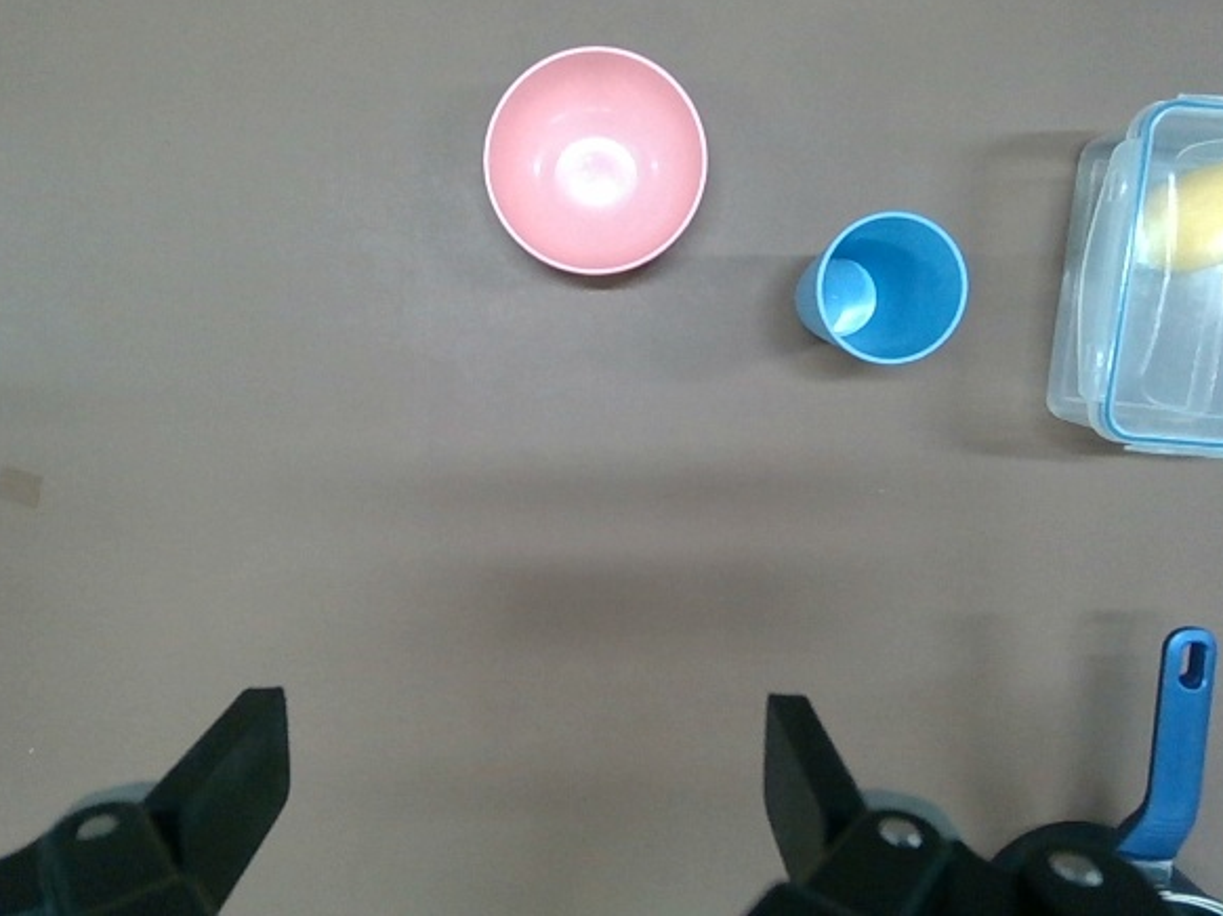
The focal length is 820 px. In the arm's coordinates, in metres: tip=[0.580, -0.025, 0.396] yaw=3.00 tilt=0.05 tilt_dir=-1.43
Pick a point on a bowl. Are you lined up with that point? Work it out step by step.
Bowl: pixel (593, 143)
Where the gripper would land: (575, 464)
Error right in the image ≈ 0.015 m
Error up in the image ≈ 0.212 m
Image right, in the arm's axes = (cos(yaw), sin(yaw)) = (cos(3.00), sin(3.00)) = (-0.990, 0.141)
Image up, in the arm's axes = (-sin(yaw), cos(yaw)) = (-0.141, -0.990)
Move = error right × image right + error up × image up = 0.015 × (-0.990, 0.141) + 0.212 × (-0.141, -0.990) = (-0.045, -0.208) m
New position = tip + move = (0.580, -0.025) + (-0.045, -0.208) = (0.535, -0.233) m
Distance to move = √((-0.045)² + (-0.208)²) = 0.213 m
Lined up (within 0.02 m)? 0.213 ≥ 0.02, so no
